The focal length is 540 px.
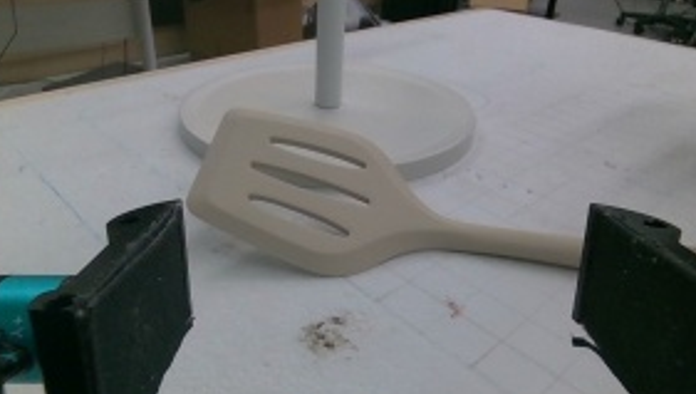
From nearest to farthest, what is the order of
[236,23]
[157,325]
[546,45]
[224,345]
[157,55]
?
[157,325] → [224,345] → [546,45] → [236,23] → [157,55]

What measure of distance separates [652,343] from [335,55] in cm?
31.1

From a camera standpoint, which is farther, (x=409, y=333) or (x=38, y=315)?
(x=409, y=333)

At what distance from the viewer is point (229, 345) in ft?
0.653

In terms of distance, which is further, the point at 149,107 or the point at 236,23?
the point at 236,23

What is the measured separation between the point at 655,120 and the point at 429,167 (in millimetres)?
217

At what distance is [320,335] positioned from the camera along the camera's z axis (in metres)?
0.206

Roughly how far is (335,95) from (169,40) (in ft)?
8.119

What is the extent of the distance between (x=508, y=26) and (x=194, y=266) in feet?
1.906

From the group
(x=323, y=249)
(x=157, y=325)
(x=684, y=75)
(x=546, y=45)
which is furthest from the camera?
(x=546, y=45)

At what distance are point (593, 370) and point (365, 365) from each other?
0.084 metres

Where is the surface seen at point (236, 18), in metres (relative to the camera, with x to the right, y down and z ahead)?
(-0.483, -0.768, 2.315)

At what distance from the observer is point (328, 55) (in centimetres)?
36.4

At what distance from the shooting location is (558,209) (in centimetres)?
29.9

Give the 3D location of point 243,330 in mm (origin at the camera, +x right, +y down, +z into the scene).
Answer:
(-40, 52, 205)

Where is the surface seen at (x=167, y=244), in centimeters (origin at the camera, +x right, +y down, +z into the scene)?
(-3.1, 0.8, 9.0)

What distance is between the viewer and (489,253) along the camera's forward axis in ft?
0.847

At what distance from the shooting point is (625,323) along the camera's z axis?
9.1 centimetres

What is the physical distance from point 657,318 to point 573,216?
0.223 m

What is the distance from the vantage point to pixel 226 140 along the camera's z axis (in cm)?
25.2

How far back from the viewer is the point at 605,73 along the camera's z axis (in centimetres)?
53.2

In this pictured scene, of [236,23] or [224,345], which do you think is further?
[236,23]

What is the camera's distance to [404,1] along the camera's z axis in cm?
320.5
